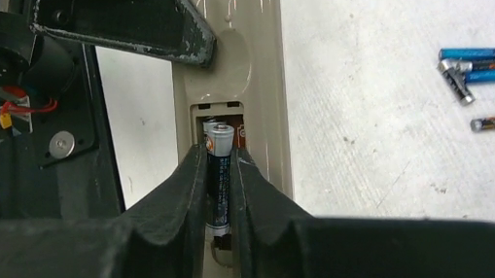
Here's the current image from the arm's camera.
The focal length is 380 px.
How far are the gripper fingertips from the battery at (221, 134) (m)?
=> 0.012
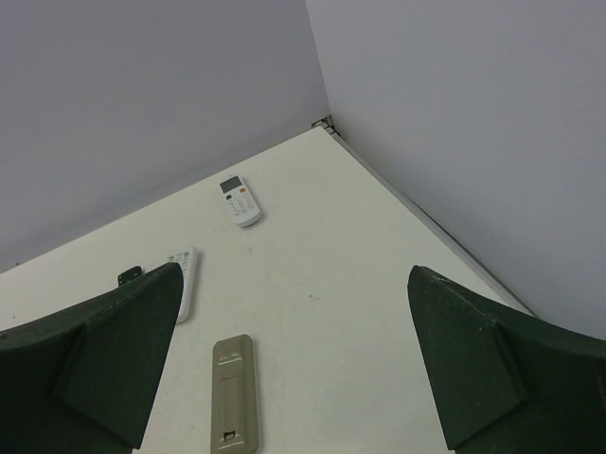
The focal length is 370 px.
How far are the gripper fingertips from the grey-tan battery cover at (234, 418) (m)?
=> 0.289
